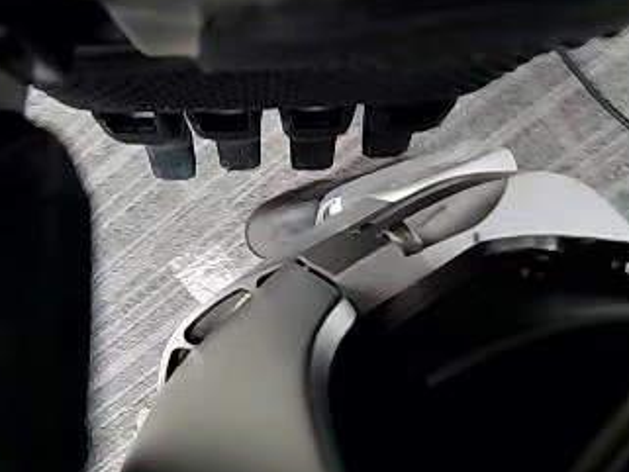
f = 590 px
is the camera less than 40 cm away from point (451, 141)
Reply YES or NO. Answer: NO
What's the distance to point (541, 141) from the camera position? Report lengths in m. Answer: 0.581
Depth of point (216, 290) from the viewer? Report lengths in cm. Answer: 61.2
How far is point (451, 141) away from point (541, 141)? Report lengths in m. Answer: 0.084
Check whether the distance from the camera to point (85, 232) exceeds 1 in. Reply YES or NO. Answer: YES
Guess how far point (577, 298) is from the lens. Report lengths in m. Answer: 0.065
